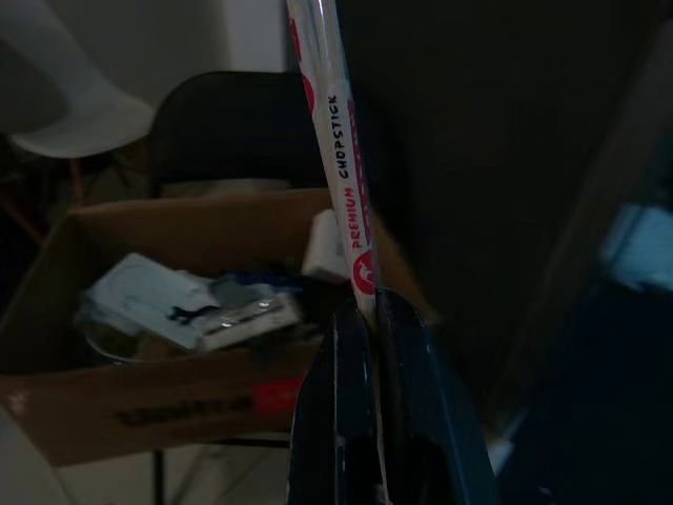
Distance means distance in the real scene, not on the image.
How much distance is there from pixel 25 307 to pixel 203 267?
264 millimetres

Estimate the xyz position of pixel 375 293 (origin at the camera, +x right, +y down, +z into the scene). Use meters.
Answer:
(0.008, 0.010, 0.092)

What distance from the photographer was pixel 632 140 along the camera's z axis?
51.0cm

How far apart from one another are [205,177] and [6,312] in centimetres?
36.3

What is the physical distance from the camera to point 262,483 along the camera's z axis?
0.81 metres

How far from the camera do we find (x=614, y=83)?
0.50m

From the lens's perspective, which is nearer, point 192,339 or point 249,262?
point 192,339

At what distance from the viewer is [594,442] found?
2.825ft

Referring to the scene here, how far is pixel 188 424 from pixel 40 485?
597 millimetres

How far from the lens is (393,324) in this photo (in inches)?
3.24

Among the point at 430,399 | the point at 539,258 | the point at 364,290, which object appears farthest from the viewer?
the point at 539,258

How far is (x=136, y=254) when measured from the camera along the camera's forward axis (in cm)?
61.6

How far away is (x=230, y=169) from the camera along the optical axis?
719mm

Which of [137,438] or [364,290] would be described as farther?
[137,438]

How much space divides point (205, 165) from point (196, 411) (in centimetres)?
41.8

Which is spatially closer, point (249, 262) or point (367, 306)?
point (367, 306)

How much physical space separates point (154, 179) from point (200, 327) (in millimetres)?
290

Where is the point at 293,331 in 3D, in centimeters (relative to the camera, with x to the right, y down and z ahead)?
(-5.4, 10.6, 52.2)

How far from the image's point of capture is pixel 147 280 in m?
0.59

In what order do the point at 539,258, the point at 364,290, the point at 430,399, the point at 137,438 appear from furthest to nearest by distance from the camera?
the point at 539,258
the point at 137,438
the point at 364,290
the point at 430,399

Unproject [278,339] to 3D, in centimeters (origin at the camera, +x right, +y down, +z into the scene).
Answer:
(-7.1, 11.2, 50.9)

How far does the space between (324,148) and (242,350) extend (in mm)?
348

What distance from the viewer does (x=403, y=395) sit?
2.67 inches
